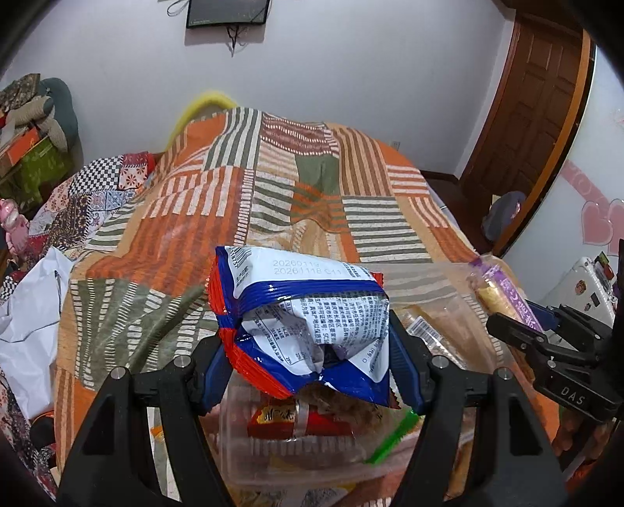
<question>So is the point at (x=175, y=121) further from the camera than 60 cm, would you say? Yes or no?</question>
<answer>Yes</answer>
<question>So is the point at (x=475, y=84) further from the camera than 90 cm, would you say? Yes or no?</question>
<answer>Yes</answer>
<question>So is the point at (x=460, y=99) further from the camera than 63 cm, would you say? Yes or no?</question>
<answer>Yes</answer>
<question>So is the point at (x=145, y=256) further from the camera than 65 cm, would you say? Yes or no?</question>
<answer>No</answer>
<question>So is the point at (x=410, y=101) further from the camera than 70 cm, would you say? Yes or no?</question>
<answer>Yes</answer>
